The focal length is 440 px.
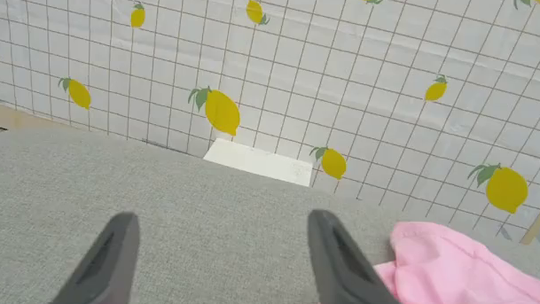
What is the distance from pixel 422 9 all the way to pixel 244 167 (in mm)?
412

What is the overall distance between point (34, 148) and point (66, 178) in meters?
0.071

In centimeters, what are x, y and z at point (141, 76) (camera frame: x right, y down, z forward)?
(-27.2, -16.1, 90.3)

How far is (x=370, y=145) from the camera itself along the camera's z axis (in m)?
0.898

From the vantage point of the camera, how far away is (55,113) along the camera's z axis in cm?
97.1

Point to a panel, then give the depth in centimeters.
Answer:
(351, 50), 82.9 centimeters

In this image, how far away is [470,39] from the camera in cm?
79.5

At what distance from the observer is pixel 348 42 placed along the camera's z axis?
32.40 inches

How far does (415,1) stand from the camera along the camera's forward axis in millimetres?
782

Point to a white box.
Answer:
[260, 161]

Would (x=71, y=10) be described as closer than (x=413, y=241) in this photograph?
No

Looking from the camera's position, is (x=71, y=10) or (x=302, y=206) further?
(x=71, y=10)

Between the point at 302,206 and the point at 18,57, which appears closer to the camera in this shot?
the point at 302,206

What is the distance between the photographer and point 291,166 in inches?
35.96

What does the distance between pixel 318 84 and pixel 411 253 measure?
0.581 m

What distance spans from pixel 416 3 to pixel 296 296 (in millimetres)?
649

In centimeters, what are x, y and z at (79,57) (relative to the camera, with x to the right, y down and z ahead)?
(-40.9, -20.7, 90.3)

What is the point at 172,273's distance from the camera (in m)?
0.267

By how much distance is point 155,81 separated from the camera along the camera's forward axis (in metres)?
0.904
